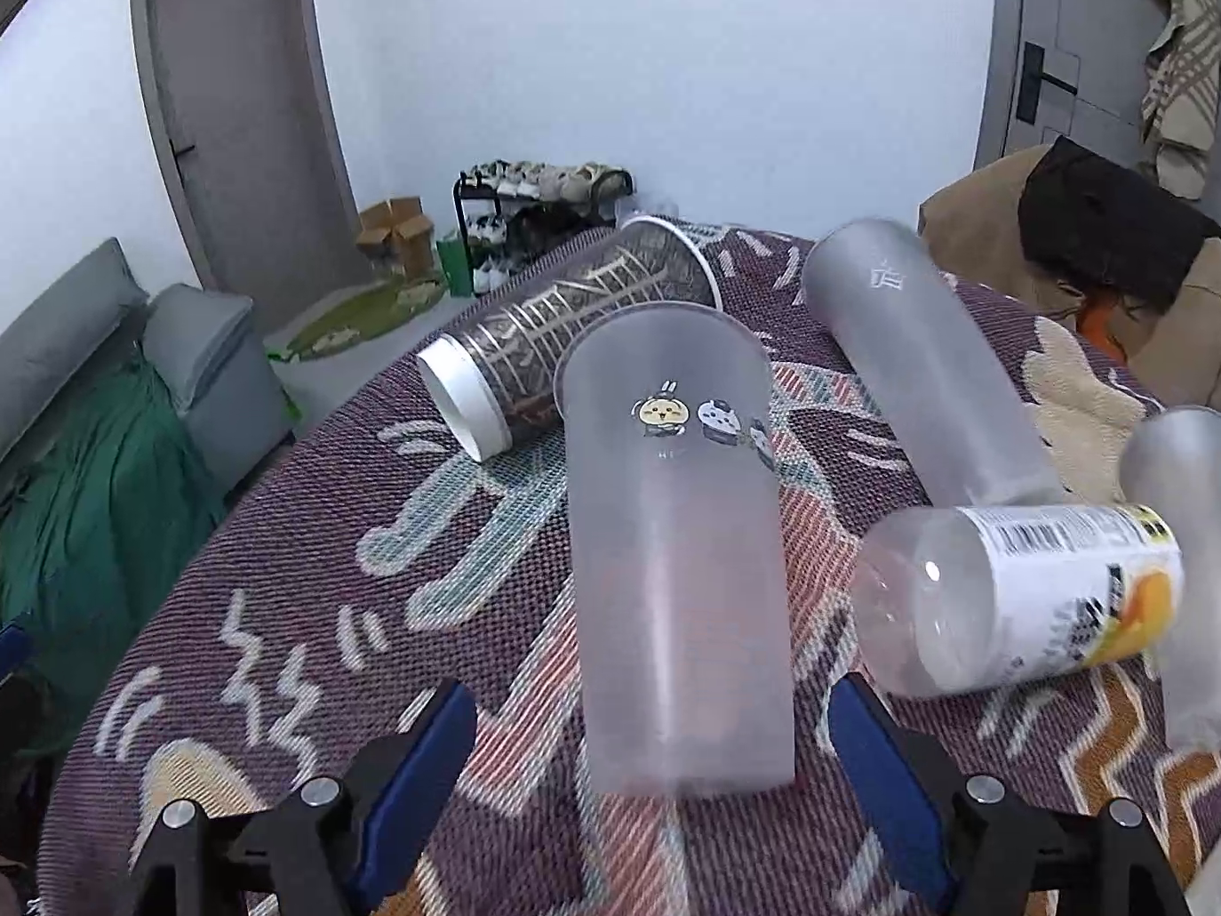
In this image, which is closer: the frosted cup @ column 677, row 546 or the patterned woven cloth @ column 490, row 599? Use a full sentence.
Of the frosted cup @ column 677, row 546 and the patterned woven cloth @ column 490, row 599, the shallower in depth is the frosted cup.

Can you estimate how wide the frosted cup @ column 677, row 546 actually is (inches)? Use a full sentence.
Edge to edge, the frosted cup @ column 677, row 546 spans 2.5 inches.

